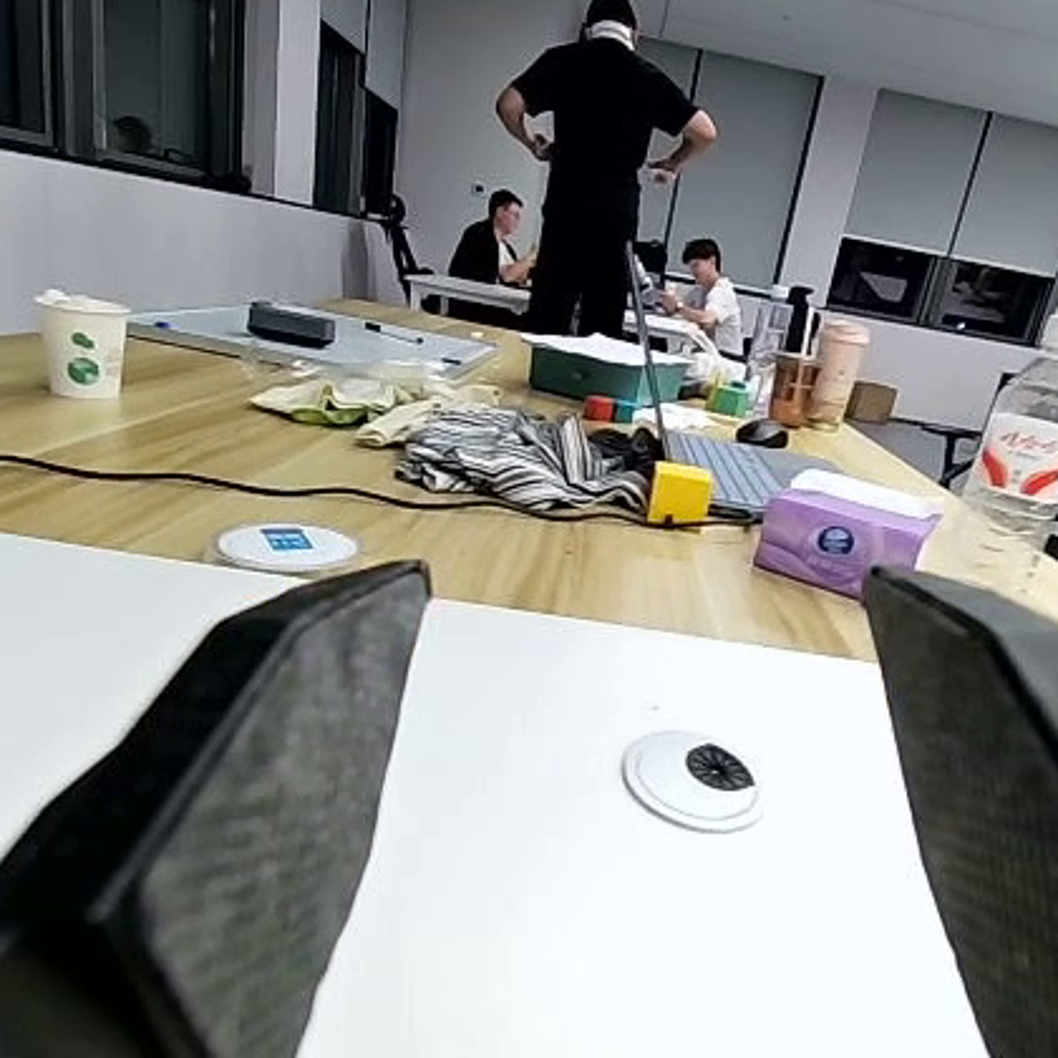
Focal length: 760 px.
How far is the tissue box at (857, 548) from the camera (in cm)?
54.6
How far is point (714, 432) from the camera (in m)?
1.038
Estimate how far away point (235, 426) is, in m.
0.638
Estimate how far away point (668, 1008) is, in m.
0.206
